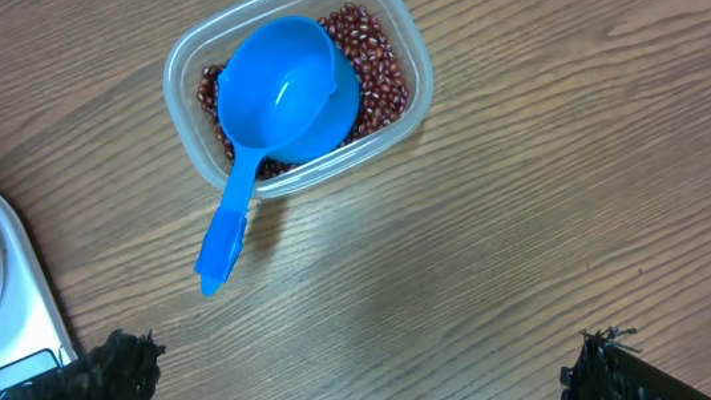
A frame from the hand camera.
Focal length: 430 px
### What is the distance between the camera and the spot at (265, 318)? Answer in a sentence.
Relative to the camera, the spot at (265, 318) sits at a depth of 33.4 centimetres.

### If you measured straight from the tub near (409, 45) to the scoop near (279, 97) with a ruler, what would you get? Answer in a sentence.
The actual distance between the tub near (409, 45) and the scoop near (279, 97) is close to 9.4 centimetres.

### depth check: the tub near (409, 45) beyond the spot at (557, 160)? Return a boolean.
false

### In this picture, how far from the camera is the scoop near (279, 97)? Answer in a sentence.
The depth of the scoop near (279, 97) is 29.5 centimetres.

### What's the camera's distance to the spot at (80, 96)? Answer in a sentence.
The depth at the spot at (80, 96) is 33.7 centimetres.

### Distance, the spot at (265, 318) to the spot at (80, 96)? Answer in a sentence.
The direct distance between the spot at (265, 318) and the spot at (80, 96) works out to 22.3 centimetres.

